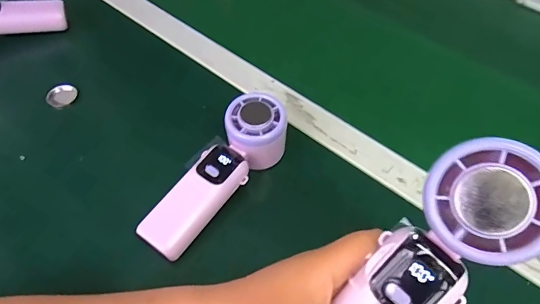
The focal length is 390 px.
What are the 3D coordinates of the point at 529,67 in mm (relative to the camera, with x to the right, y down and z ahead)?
(473, -154, 717)

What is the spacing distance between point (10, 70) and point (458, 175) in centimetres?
54.5

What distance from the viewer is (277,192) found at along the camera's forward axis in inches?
16.85

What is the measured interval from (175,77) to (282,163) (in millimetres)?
249

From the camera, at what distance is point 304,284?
21.4cm

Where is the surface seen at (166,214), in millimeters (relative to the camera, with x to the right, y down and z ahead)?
(-86, 52, 327)

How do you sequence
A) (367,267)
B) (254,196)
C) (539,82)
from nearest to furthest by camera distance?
(367,267) < (254,196) < (539,82)

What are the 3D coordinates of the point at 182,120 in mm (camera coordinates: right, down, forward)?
(-134, -48, 602)

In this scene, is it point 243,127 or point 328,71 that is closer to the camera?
point 243,127

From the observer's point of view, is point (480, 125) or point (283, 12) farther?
point (283, 12)

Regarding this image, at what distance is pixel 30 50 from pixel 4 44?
2.8 centimetres

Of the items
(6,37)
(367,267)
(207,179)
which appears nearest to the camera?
(367,267)

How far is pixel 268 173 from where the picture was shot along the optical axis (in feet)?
1.369

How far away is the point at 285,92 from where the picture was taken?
17.94 inches

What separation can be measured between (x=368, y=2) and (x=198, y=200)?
59.6 cm

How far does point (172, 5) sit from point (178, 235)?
5.161 feet

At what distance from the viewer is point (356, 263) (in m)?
0.221

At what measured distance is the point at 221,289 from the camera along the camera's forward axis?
0.235 metres

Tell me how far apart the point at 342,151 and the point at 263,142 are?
0.311 feet

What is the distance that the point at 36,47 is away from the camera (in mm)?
512

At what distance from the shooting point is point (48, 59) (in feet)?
1.728

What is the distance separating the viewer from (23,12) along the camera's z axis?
48.0 cm

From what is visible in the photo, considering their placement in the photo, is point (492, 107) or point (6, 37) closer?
point (6, 37)
